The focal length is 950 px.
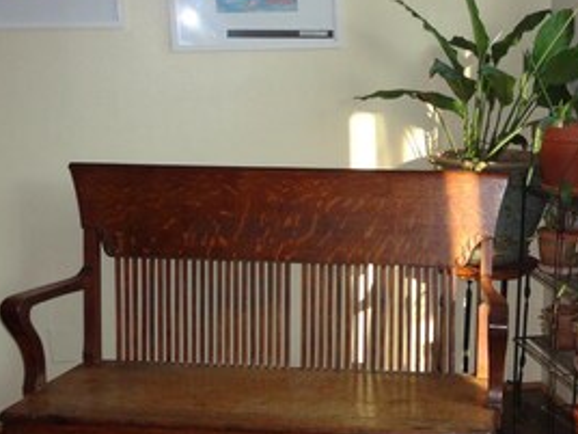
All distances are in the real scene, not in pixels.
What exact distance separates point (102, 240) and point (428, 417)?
1.15 meters

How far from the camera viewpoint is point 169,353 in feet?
9.56

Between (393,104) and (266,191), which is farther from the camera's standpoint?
(393,104)

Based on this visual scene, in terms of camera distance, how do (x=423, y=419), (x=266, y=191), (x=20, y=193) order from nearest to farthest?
(x=423, y=419) < (x=266, y=191) < (x=20, y=193)

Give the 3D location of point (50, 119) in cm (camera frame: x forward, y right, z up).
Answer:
(331, -76, 31)

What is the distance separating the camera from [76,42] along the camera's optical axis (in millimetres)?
3271

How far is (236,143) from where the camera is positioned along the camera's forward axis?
336cm

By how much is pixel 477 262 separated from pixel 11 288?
5.30ft

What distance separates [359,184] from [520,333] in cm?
81

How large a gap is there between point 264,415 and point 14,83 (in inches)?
58.9

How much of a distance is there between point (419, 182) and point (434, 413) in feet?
2.20

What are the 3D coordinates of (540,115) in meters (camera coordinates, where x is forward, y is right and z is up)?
(3.43, 0.92, 0.37)

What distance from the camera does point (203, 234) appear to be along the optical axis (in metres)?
2.84

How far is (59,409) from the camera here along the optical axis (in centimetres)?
251

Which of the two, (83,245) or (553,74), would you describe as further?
(83,245)

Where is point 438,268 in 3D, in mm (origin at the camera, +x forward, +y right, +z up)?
(2706, 430, -148)

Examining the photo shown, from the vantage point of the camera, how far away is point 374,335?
2792mm

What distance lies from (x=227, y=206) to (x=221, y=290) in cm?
26

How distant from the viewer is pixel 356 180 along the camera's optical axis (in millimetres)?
2717

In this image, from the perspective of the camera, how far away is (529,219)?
9.59ft

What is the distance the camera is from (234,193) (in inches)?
110

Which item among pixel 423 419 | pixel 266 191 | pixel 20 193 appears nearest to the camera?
pixel 423 419

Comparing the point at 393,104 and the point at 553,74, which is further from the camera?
the point at 393,104
